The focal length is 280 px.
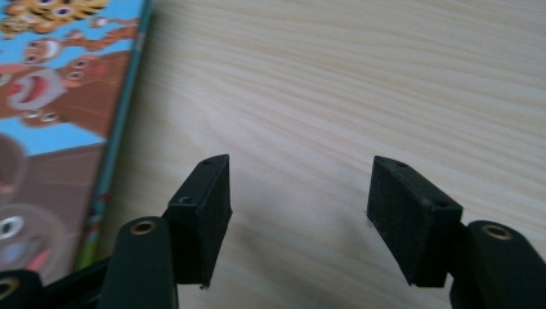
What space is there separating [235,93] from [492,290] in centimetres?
13.1

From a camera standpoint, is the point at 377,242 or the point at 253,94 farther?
the point at 253,94

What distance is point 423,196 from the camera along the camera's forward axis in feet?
0.23

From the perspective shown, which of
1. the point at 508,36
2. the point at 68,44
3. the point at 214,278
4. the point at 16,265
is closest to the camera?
the point at 16,265

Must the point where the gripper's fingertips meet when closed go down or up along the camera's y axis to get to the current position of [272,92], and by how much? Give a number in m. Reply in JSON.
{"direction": "up", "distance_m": 0.040}

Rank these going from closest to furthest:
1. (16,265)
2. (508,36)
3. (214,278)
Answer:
(16,265) → (214,278) → (508,36)

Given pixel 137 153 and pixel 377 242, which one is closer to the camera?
pixel 377 242

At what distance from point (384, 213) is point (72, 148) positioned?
107 mm

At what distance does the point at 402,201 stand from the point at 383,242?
0.04 meters

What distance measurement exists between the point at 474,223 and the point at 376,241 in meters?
0.05

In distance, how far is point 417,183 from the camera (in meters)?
0.08

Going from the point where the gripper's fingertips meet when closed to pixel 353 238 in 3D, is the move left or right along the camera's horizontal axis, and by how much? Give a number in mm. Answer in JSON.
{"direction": "right", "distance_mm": 24}

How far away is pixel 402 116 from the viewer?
0.472 feet

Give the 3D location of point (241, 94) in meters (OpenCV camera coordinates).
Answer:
(-0.017, -0.032, 0.150)

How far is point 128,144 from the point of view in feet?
0.44

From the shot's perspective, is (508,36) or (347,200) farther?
(508,36)

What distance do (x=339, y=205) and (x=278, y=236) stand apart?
0.03 metres

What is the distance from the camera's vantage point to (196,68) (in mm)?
160

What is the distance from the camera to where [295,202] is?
0.12 m

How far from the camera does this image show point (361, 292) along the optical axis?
102 mm

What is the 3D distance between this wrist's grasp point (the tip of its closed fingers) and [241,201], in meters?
0.03

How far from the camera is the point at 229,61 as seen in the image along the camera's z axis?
164 millimetres

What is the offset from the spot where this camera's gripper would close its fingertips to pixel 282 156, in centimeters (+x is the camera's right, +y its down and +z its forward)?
(-0.4, -0.6, 1.9)

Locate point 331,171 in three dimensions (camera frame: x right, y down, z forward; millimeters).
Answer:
(27, 8, 128)

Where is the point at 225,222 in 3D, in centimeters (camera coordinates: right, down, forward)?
(-1.7, 2.5, 10.1)

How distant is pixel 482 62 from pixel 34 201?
0.735 feet

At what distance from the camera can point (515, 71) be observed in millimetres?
161
